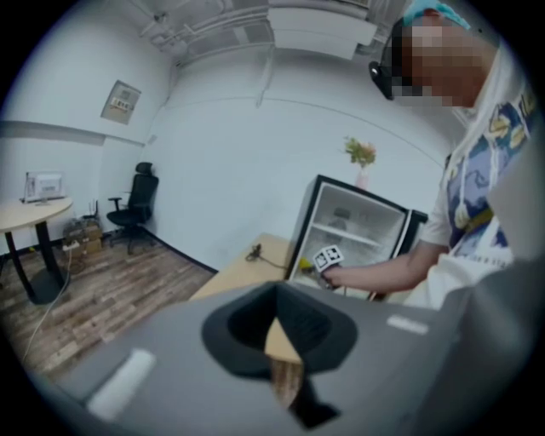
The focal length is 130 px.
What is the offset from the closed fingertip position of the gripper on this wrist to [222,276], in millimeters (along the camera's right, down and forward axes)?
(-217, 186, 371)

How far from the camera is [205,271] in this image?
144.1 centimetres

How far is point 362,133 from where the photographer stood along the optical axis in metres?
0.963

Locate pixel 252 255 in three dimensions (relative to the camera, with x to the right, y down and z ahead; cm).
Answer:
(-11.7, 21.1, 69.1)

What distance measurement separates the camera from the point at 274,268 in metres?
0.654

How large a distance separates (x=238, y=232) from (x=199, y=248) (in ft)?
2.012

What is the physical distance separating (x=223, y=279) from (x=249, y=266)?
0.164 meters

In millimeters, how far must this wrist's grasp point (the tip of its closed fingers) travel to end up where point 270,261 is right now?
636

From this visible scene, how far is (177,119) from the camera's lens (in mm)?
1276

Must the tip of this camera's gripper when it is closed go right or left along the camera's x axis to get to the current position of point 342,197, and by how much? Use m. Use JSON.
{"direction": "right", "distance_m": 0.271}

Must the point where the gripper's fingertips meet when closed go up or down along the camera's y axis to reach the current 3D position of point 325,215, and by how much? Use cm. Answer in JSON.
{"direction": "up", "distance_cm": 6.4}

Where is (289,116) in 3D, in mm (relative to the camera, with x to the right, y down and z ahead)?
(152, -1004, 1066)

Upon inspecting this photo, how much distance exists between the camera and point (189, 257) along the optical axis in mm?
1492

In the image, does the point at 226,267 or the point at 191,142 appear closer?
the point at 226,267

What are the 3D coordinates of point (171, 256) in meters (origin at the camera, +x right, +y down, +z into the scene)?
(-1.387, 0.527, 1.440)

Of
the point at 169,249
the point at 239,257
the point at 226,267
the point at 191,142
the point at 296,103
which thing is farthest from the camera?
the point at 169,249

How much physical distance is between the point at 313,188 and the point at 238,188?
0.984 meters

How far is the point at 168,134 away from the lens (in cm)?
133.0

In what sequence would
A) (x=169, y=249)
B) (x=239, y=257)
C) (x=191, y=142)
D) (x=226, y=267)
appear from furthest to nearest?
(x=169, y=249) > (x=191, y=142) > (x=239, y=257) > (x=226, y=267)

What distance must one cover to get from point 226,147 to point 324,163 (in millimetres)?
991

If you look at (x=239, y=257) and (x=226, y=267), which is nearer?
(x=226, y=267)

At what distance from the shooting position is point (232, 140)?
1.191 metres

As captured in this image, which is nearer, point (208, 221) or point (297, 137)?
point (297, 137)

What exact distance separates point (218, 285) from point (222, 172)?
3.788 feet

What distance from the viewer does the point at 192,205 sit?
1.381 metres

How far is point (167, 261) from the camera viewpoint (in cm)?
133.5

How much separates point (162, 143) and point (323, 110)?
2.143 meters
